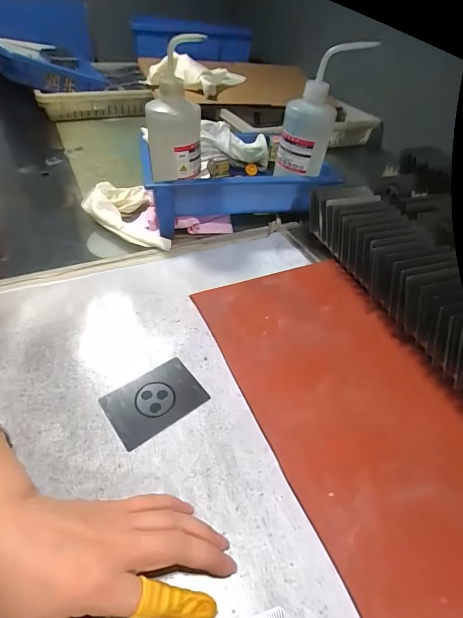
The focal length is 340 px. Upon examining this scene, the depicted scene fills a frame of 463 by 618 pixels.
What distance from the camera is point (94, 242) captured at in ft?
1.741

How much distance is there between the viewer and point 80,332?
14.87 inches

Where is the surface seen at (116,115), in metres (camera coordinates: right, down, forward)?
(-0.334, -0.561, 0.985)

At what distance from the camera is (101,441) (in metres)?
0.293

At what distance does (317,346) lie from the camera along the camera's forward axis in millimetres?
379

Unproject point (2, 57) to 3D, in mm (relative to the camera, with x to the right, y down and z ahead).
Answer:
(-561, -617, 835)

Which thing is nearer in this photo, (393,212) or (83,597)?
(83,597)

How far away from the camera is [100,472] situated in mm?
276

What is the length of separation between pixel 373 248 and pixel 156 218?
0.322 meters

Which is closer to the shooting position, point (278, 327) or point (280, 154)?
point (278, 327)

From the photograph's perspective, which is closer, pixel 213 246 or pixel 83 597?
pixel 83 597

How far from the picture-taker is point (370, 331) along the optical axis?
398 mm

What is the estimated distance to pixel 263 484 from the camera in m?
0.278

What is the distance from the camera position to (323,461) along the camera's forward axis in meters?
0.289

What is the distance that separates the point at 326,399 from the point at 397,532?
0.115 metres

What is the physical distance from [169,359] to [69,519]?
0.170 m

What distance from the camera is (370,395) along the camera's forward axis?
33.6 cm

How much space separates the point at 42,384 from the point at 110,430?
8.8 centimetres

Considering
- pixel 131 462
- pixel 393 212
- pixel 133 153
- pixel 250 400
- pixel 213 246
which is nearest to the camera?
pixel 131 462

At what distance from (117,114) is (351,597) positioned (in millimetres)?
1142

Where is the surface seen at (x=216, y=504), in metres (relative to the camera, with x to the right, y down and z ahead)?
(-0.012, 0.153, 0.266)

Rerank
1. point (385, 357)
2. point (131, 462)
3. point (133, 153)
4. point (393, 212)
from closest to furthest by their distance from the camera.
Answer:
point (131, 462), point (385, 357), point (393, 212), point (133, 153)

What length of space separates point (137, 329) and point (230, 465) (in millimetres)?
183
